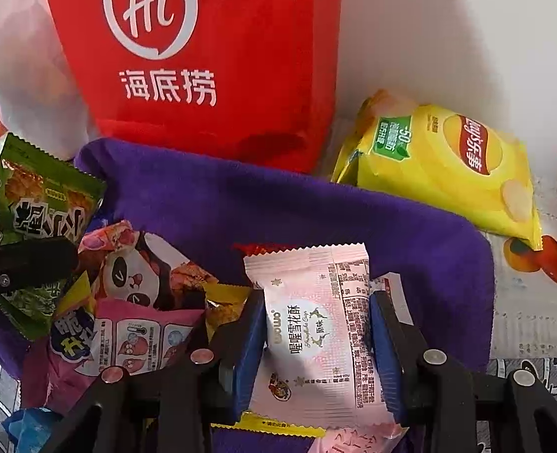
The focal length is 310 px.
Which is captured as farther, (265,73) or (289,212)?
(289,212)

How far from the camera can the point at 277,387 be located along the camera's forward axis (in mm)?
98

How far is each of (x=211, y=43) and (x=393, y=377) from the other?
0.622ft

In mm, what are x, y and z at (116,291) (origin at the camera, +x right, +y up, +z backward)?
(-92, -36, -153)

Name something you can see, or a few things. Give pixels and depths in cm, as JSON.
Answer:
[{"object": "pale pink snack packet", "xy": [317, 329], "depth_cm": 10.0}, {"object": "yellow chips bag", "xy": [451, 165], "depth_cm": 20.2}]

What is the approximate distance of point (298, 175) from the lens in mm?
209

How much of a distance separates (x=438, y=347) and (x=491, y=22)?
27.8 centimetres

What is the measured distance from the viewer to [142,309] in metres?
0.128

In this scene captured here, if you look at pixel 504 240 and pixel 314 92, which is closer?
pixel 314 92

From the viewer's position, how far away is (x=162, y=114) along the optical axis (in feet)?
0.726

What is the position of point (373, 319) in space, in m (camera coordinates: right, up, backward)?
(0.033, -0.033, -0.100)

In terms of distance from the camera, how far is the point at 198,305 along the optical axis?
0.484ft

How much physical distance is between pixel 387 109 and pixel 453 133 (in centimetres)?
5.9

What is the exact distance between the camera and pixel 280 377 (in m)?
0.099

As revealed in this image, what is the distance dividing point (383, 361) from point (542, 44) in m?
0.317

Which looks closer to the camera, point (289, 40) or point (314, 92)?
point (289, 40)

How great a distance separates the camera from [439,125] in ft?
0.711

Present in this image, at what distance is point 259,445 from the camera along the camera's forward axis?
0.456 feet
